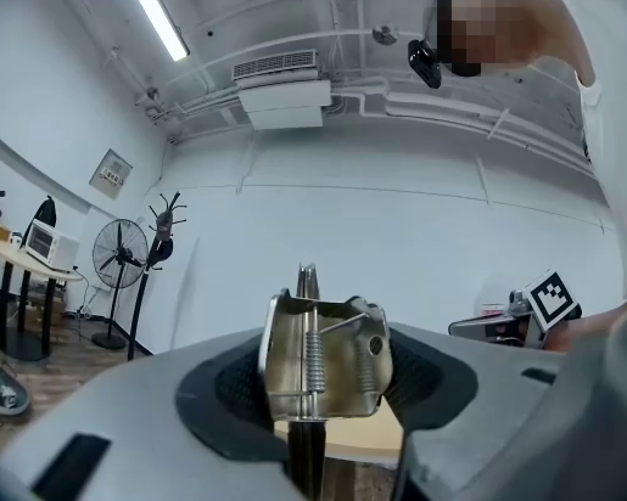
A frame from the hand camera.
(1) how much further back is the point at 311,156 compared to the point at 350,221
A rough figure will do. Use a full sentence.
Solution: The additional distance from the camera to the point at 311,156, beyond the point at 350,221, is 1 ft.
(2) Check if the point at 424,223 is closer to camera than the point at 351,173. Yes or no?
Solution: yes
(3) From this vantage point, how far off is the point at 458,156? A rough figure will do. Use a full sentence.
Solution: The point at 458,156 has a depth from the camera of 5 ft.
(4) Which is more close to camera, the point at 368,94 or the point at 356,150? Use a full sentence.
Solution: Comparing the point at 368,94 and the point at 356,150, the smaller distance from the camera belongs to the point at 368,94.
